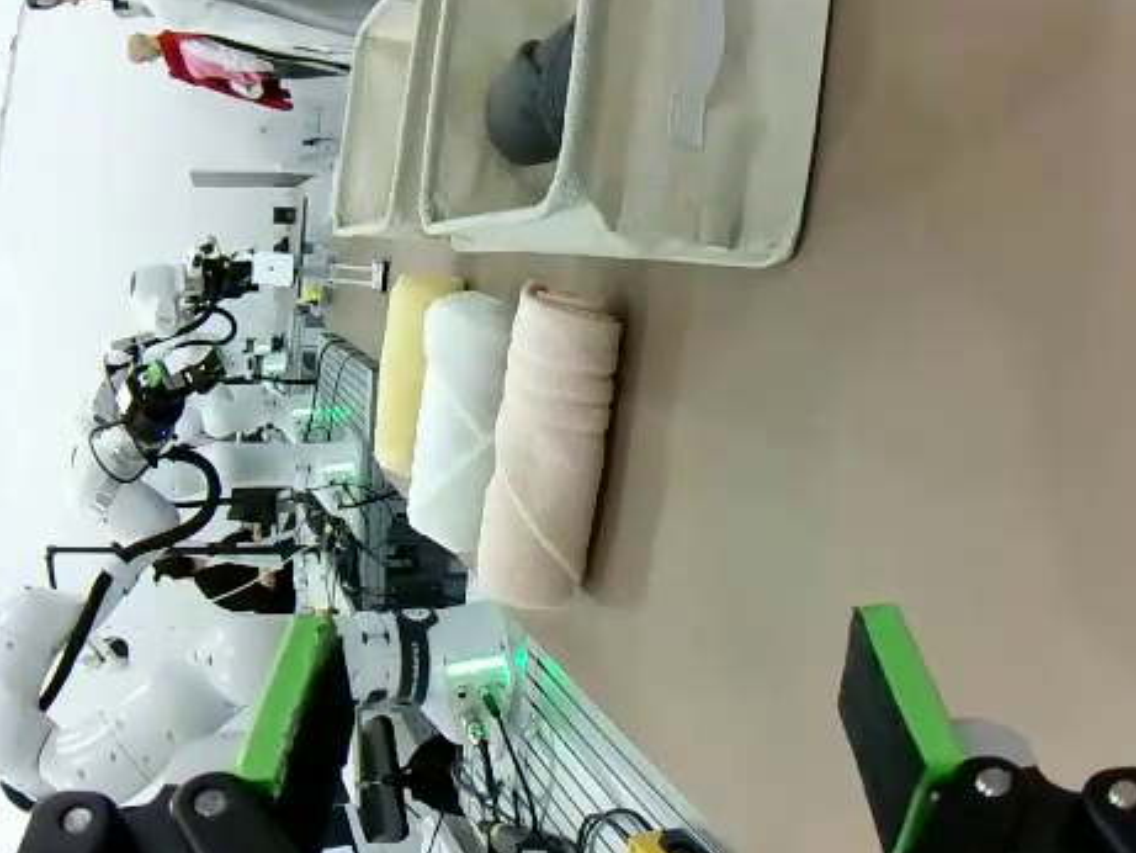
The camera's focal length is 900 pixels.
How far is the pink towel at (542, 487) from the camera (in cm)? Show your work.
Actual size: about 20.6 cm
Opposite edges: (524, 604), (572, 297)
Apparent size = sqrt((572 - 524)^2 + (604 - 297)^2) = 311 px
Depth = focal length * actual size / apparent size = 900 * 20.6 / 311 = 59.6 cm
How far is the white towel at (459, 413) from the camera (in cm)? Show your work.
Actual size: about 21.9 cm
Opposite edges: (447, 547), (470, 292)
Apparent size = sqrt((470 - 447)^2 + (547 - 292)^2) = 256 px
Depth = focal length * actual size / apparent size = 900 * 21.9 / 256 = 77.0 cm
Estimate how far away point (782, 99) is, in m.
0.41
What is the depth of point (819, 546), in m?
0.40
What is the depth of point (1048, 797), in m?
0.09
